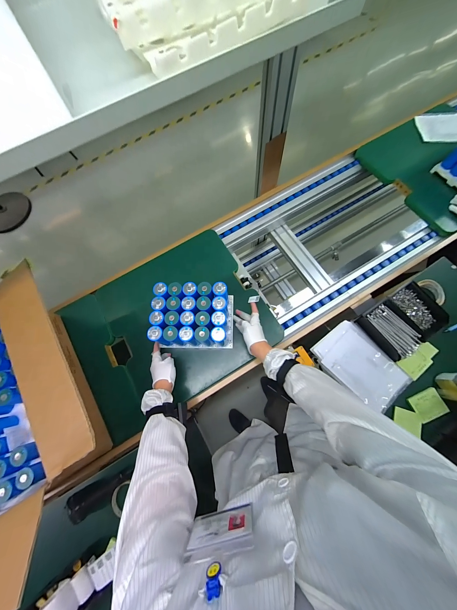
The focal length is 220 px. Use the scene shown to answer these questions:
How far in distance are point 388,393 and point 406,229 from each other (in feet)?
3.952

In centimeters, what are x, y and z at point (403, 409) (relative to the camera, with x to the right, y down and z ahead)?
(52.5, 31.4, 65.6)

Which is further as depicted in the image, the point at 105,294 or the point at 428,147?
the point at 428,147

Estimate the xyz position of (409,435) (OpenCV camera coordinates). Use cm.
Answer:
(26.0, 18.7, 31.4)

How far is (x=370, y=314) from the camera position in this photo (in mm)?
719

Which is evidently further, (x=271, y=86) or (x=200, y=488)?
(x=200, y=488)

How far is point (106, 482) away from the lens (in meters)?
0.624

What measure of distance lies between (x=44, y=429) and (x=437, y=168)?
150.4 centimetres

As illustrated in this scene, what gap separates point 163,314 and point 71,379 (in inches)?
9.69

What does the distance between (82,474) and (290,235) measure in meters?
1.108

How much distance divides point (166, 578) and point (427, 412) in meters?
0.758

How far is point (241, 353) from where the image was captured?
708 mm

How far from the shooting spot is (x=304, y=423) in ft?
2.084

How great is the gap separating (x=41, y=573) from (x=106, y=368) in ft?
1.746

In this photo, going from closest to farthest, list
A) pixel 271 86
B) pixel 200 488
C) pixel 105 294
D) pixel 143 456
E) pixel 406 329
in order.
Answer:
pixel 143 456 < pixel 271 86 < pixel 406 329 < pixel 105 294 < pixel 200 488

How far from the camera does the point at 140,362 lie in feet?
2.367

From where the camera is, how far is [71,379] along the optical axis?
0.429 meters

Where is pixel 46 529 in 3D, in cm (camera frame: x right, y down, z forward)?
(-50.8, 62.8, 61.0)

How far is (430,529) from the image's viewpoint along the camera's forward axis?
18.9 cm

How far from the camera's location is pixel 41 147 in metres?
0.727

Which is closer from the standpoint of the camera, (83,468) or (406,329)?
(83,468)

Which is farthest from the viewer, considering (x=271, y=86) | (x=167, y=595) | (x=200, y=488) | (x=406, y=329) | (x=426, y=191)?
(x=200, y=488)

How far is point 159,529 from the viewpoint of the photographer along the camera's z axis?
1.048ft
